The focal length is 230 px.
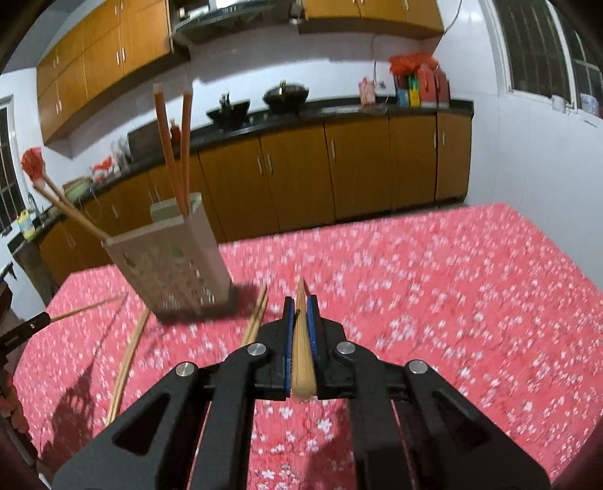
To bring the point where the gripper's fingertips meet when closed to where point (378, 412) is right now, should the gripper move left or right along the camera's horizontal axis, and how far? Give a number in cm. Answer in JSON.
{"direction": "right", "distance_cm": 1.9}

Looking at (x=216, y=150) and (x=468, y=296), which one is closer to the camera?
(x=468, y=296)

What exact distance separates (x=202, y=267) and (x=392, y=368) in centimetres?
21.5

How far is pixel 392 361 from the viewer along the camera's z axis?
7.51 inches

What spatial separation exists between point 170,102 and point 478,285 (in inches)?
83.67

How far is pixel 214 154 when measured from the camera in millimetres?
1208

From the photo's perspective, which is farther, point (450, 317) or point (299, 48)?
point (299, 48)

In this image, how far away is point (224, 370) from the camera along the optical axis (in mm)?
64

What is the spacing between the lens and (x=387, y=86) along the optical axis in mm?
1524

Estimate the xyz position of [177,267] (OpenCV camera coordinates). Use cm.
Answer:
(-13.4, 2.5, 22.7)

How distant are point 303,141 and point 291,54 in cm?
88.6

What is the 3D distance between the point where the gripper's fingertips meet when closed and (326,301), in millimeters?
151

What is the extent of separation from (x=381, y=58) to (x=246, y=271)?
2.043 meters

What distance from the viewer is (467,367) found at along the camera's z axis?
0.521 feet

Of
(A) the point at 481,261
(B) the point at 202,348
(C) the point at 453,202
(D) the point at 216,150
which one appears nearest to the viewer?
(B) the point at 202,348

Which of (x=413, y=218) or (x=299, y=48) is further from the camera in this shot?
(x=299, y=48)

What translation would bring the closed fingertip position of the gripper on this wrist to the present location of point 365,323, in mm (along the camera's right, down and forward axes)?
(69, 49, 108)

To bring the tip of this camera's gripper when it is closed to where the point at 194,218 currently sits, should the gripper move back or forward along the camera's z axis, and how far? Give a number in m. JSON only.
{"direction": "forward", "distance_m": 0.081}

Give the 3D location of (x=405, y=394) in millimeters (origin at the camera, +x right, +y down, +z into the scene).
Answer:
(33, 47, 57)

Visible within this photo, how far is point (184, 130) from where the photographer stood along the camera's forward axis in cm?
14.2

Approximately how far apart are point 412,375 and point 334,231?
0.348 meters

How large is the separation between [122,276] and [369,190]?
1.412 metres

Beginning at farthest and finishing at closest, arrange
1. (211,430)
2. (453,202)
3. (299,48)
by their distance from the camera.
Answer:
(453,202) → (299,48) → (211,430)

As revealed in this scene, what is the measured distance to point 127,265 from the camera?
21.5 cm

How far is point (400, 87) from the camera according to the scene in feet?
4.750

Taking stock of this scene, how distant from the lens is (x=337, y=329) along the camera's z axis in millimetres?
89

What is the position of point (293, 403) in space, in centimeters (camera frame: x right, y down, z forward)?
(-0.7, 14.2, 17.3)
